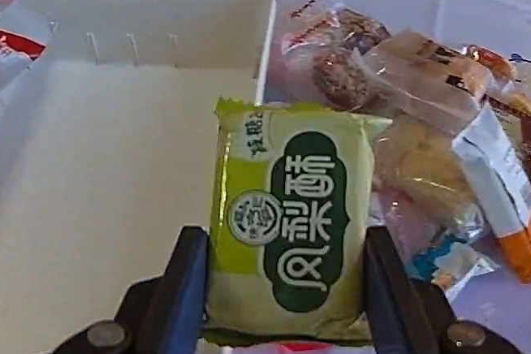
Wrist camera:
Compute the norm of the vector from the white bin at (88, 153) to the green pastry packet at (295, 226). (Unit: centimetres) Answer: approx 29 cm
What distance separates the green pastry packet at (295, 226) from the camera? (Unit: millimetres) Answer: I'd say 115 mm.
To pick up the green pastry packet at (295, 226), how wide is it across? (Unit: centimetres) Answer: Maybe 4 cm.
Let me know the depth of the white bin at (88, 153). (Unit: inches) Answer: Looks like 14 in.
